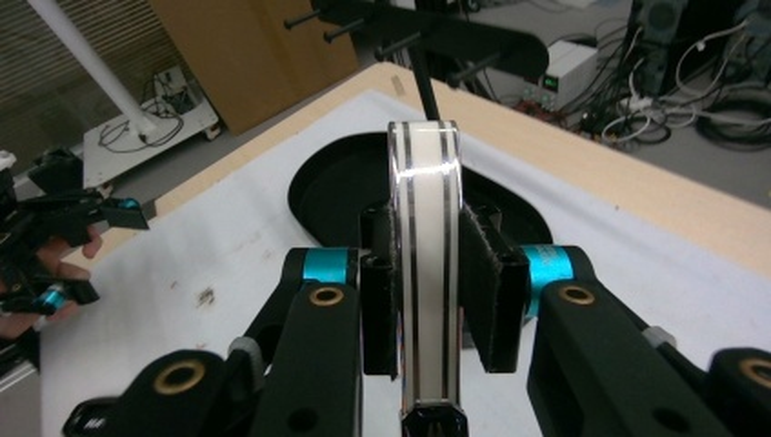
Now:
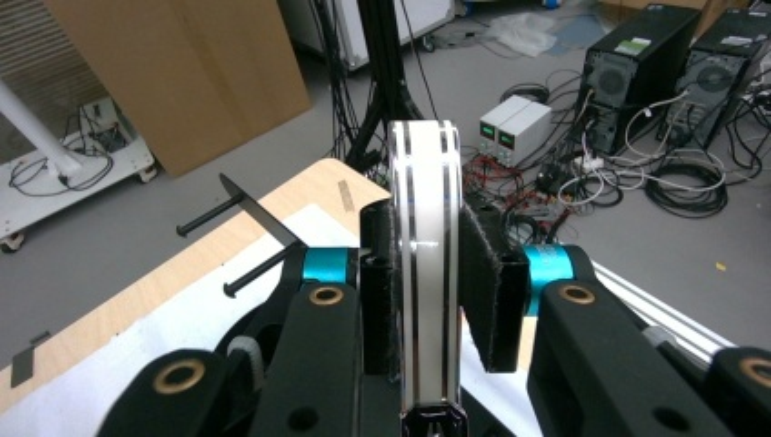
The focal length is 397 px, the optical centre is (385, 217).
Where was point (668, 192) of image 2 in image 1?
[721, 127]
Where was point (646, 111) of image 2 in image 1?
[699, 45]
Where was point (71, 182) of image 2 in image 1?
[149, 140]
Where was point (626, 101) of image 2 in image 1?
[677, 35]
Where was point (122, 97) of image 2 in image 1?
[194, 60]
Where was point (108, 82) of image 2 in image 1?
[183, 49]
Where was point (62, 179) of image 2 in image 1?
[142, 137]
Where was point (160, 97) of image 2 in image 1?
[224, 58]
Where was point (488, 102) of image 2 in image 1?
hidden
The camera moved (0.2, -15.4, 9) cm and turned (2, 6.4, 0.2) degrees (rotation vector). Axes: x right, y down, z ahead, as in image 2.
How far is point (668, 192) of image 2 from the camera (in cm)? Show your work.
Same point in image 1: (721, 127)
Lens distortion: small
Without the rotation = (721, 127) rotated by (-2, -6.4, -0.2) degrees = (649, 147)
Parallax in y = 147 − 192 = -45 px
Pixels from centre = 147 − 217 = -70 px
Depth = (focal length × move down − pixels from centre × move ahead) ÷ parallax = (397 × (-15.4) − (-70) × 9) ÷ (-45) = (-6113.8 − (-630)) ÷ (-45) = -5483.8 ÷ (-45) = 121.9 cm
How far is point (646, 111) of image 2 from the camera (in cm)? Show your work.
Same point in image 1: (699, 45)
Lens distortion: small
Without the rotation = (699, 45) rotated by (-2, -6.4, -0.2) degrees = (628, 72)
Parallax in y = 72 − 111 = -39 px
Pixels from centre = 72 − 217 = -145 px
Depth = (focal length × move down − pixels from centre × move ahead) ÷ parallax = (397 × (-15.4) − (-145) × 9) ÷ (-39) = (-6113.8 − (-1305)) ÷ (-39) = -4808.8 ÷ (-39) = 123.3 cm
